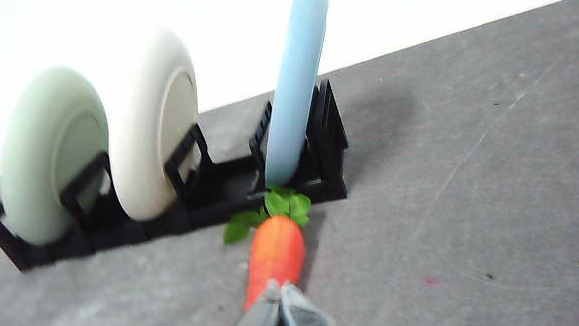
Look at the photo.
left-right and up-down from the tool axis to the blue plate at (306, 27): right: 20 millimeters / up: 78 millimeters
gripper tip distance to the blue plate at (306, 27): 255 millimeters
